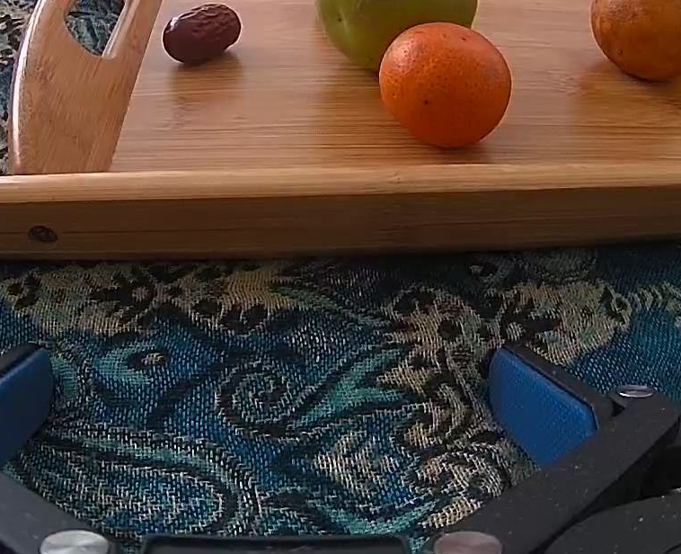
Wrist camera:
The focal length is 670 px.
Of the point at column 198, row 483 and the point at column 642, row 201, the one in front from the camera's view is the point at column 198, row 483.
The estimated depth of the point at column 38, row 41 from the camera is 7.6 in.
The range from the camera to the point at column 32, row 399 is 4.9 in.
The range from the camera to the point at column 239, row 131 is 8.3 in.
